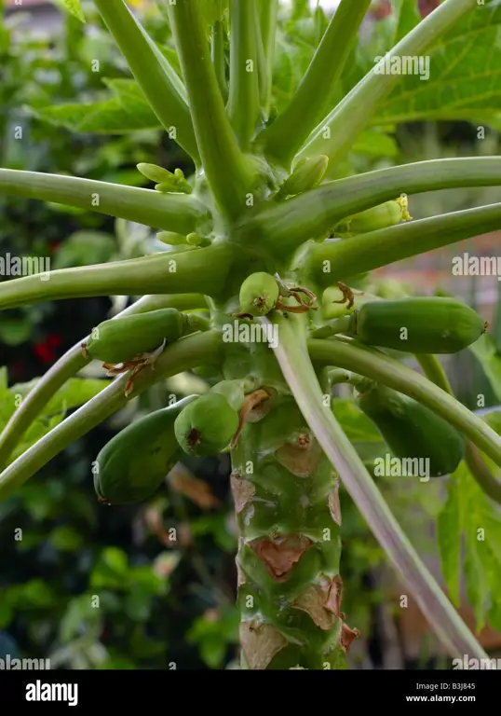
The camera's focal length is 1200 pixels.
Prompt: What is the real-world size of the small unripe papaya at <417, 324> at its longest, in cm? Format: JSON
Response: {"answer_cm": 10.1}

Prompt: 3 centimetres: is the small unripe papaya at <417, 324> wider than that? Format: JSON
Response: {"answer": true}

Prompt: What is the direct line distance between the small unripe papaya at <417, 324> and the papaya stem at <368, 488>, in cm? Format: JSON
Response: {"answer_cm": 16.8}

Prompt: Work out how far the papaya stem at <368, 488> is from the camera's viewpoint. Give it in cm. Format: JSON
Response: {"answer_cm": 76.9}

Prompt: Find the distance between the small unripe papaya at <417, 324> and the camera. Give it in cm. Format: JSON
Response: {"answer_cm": 88.8}

